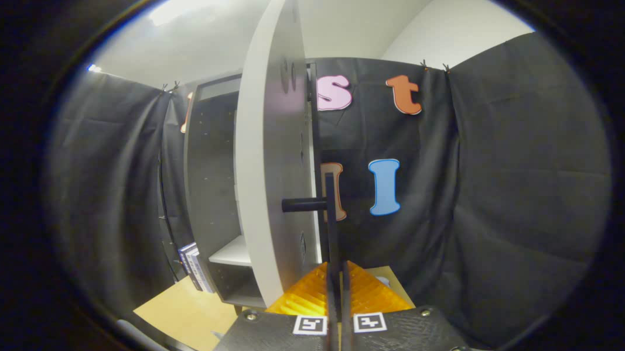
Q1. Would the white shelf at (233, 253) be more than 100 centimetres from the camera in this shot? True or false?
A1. False

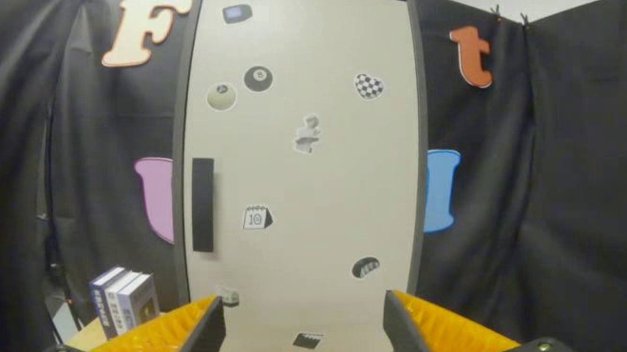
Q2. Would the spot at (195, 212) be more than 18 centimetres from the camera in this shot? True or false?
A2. True

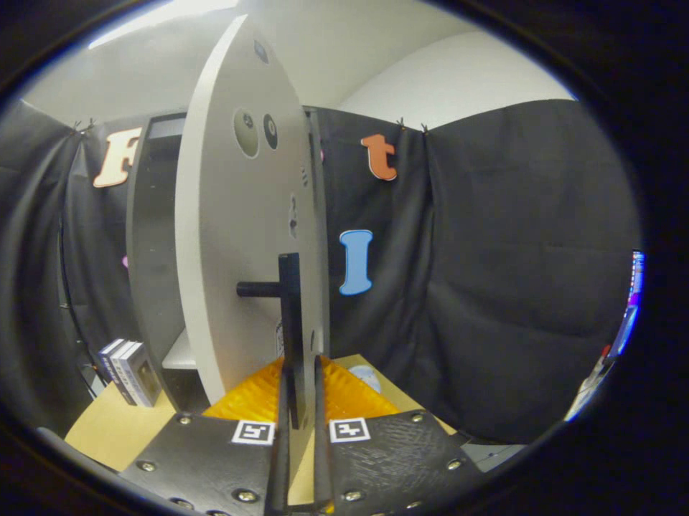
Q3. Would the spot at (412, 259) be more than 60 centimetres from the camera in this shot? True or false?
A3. True

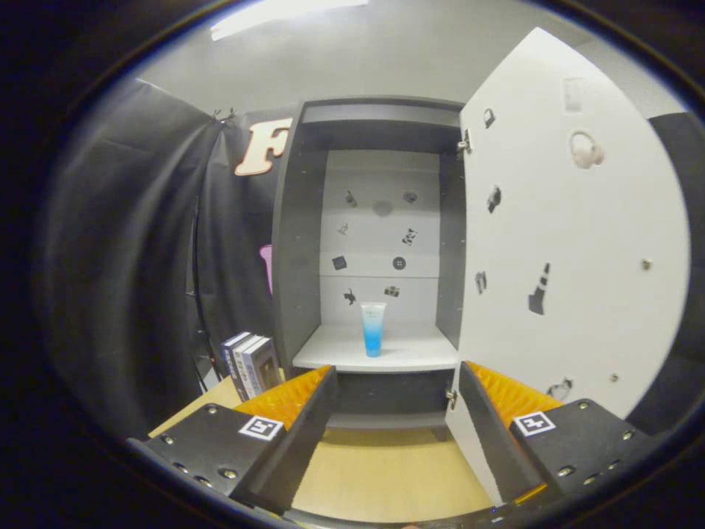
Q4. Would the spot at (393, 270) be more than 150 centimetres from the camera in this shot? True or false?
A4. False

